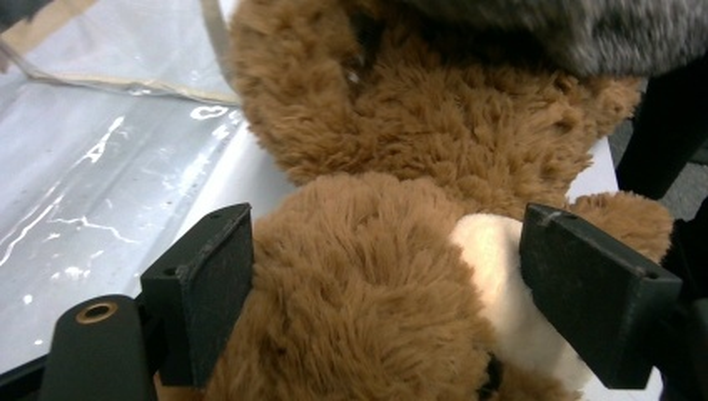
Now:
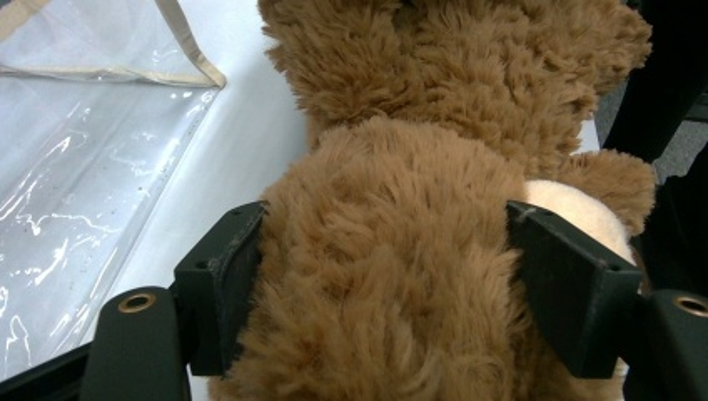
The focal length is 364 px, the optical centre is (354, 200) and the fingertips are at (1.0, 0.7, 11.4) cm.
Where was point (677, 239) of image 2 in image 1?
[690, 283]
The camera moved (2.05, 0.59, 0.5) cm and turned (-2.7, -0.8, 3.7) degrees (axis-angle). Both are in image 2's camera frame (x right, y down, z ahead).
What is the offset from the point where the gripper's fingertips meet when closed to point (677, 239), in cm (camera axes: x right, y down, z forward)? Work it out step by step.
Match in image 1: (690, 283)
Lens distortion: small
With the camera's turn undone = (690, 283) rotated by (2.7, 0.8, -3.7) degrees = (701, 244)
Parallax in x = 701 − 677 = 24 px
Pixels from centre = 701 − 354 = 347 px
Depth = (focal length × move right − pixels from centre × move ahead) / parallax = (364 × 2.05 − 347 × 0.5) / 24 = (746.2 − 173.5) / 24 = 572.7 / 24 = 23.9 cm
Right of the camera ≈ 21.5 cm
Down from the camera ≈ 2.6 cm
Offset = (right, down, depth) − fingertips = (21.5, 2.6, 23.9) − (1.0, 0.7, 11.4) = (20.5, 1.9, 12.5) cm
Would closing now pinch that exact spot? no
